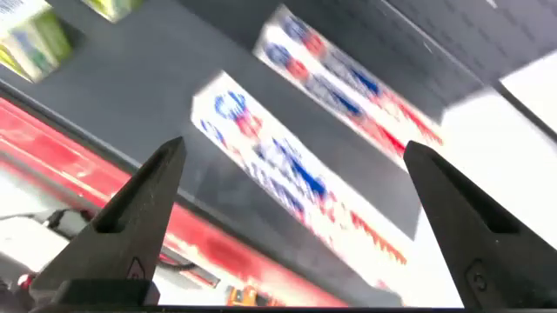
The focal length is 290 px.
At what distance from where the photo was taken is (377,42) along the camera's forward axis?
36.4 cm

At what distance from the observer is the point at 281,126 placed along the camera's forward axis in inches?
8.96

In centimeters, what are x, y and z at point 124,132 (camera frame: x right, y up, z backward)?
(-12.4, 2.0, -23.1)

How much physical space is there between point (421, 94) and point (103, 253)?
39.6cm

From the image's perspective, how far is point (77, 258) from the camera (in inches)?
2.67

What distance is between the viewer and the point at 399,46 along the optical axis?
35.5cm

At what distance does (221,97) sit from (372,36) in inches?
9.65

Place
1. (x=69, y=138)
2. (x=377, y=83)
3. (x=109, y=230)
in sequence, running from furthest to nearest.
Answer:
(x=377, y=83) > (x=69, y=138) > (x=109, y=230)

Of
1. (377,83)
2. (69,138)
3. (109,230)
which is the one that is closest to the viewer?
(109,230)

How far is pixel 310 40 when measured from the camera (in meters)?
0.260

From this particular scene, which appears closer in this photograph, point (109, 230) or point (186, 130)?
point (109, 230)

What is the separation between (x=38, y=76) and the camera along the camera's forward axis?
0.219 metres

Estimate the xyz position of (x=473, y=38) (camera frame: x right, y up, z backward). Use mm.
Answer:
(218, 131, -311)

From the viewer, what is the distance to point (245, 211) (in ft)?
0.819

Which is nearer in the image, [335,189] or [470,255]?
[470,255]

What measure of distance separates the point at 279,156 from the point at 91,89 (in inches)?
6.39

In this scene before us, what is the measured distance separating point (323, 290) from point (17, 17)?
0.301 meters

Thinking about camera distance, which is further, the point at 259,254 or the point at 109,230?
the point at 259,254

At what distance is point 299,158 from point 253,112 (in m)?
0.053

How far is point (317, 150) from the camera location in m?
0.288

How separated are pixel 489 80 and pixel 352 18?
7.17 inches

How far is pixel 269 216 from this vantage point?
256mm

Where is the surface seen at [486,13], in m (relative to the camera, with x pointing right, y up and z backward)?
(0.213, 0.147, -0.287)
